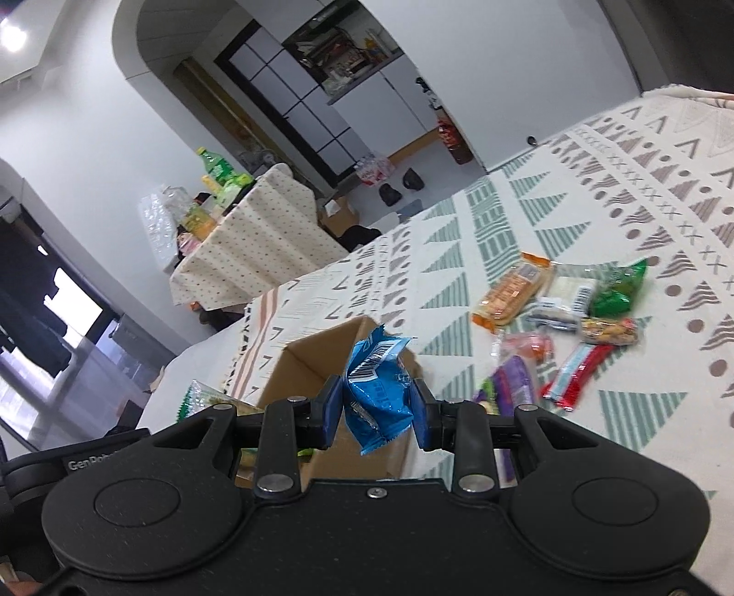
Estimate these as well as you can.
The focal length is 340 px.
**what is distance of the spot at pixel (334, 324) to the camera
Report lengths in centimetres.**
60.3 centimetres

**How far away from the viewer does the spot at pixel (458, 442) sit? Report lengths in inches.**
2.9 inches

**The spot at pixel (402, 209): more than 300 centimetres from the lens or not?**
no

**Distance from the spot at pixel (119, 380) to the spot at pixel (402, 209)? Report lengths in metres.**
2.523 metres

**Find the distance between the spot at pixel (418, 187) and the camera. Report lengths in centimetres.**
194.2 centimetres

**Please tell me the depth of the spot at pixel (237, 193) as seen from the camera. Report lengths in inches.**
36.2 inches

